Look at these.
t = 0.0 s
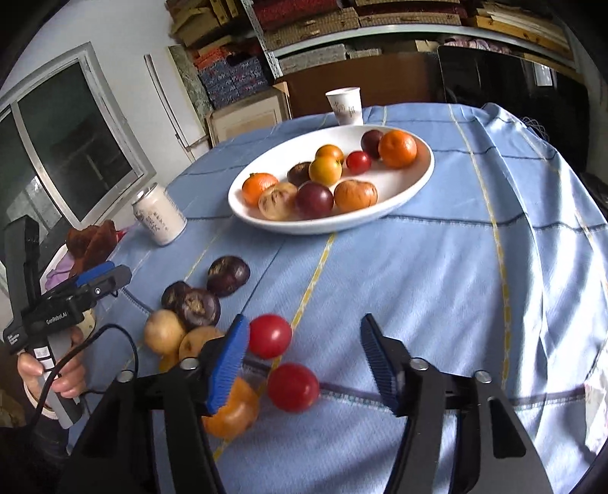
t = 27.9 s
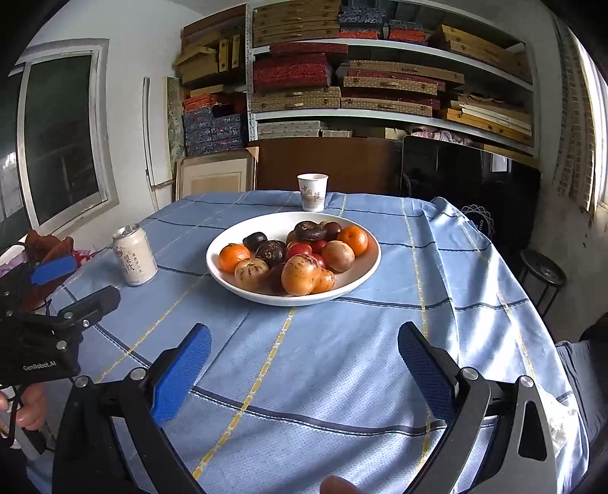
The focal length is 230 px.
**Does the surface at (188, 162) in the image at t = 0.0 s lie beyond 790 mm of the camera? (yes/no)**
yes

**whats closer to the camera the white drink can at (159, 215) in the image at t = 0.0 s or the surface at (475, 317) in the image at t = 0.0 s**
the surface at (475, 317) in the image at t = 0.0 s

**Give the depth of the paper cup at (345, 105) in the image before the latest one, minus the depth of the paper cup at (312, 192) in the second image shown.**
-141 mm

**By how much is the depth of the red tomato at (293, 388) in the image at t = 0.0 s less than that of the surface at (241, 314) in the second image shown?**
151 mm

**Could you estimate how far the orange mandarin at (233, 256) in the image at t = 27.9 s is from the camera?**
308 mm

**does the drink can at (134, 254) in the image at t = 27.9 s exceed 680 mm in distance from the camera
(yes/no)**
no

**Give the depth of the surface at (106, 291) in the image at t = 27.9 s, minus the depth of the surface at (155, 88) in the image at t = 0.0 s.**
-859 mm

